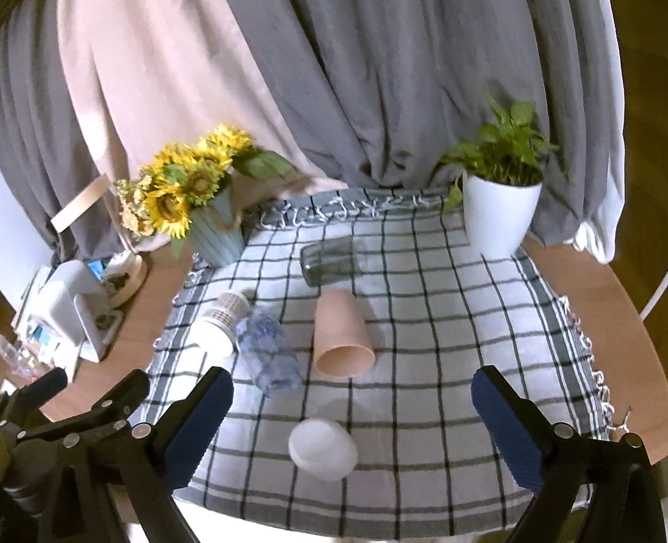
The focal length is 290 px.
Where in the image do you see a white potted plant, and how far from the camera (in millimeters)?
[501,205], 388 millimeters

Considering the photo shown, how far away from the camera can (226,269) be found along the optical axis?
1.936 feet

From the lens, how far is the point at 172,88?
461mm

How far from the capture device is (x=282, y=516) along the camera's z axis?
0.240 meters

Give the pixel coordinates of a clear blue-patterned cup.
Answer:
[267,350]

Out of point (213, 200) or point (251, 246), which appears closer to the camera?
point (213, 200)

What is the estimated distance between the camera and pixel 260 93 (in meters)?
0.536

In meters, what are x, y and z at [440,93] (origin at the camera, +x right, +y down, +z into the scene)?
(0.193, -0.338, 0.450)

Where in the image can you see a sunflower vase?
(197, 214)

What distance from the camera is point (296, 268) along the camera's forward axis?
0.548 meters

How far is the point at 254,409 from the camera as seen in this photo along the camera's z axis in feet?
1.155

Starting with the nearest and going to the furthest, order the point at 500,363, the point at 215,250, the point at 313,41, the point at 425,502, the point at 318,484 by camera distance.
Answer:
the point at 425,502 < the point at 318,484 < the point at 500,363 < the point at 313,41 < the point at 215,250

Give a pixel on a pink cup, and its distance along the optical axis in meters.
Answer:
(340, 335), 0.336 meters

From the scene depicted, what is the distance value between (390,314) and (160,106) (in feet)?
2.048

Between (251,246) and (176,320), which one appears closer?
(176,320)

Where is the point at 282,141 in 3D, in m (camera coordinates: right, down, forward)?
(-0.117, -0.289, 0.597)

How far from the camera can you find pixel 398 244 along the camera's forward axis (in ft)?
1.781

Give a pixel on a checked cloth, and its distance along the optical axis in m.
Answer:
(418, 338), 0.388 m

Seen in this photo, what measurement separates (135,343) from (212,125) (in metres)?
0.480

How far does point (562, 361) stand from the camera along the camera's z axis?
0.299m

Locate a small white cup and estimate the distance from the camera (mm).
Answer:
(324, 447), 251 mm

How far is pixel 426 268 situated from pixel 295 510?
1.373 feet

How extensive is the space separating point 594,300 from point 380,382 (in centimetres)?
40.3
